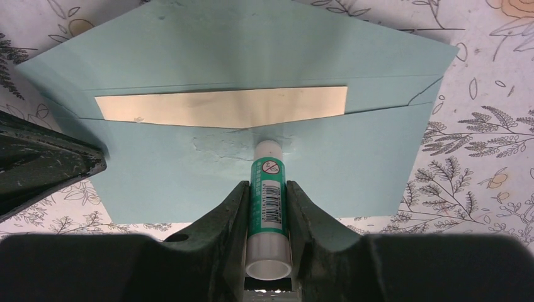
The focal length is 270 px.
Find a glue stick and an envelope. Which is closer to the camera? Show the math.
Glue stick: pixel (267, 265), depth ≈ 11.0 cm
Envelope: pixel (184, 45), depth ≈ 13.5 cm
Compare the depths: 11.0 < 13.5
Closer: glue stick
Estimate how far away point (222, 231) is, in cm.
8.0
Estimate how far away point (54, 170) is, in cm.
14.8
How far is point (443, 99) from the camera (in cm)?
15.2
